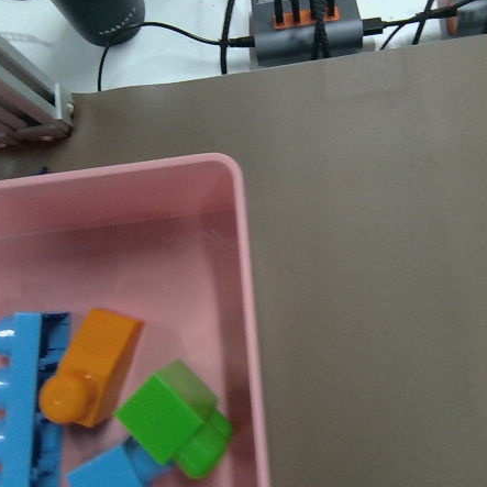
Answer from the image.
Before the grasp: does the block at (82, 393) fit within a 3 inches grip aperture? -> Yes.
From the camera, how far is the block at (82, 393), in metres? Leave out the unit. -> 0.290
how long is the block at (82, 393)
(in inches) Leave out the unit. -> 2.7
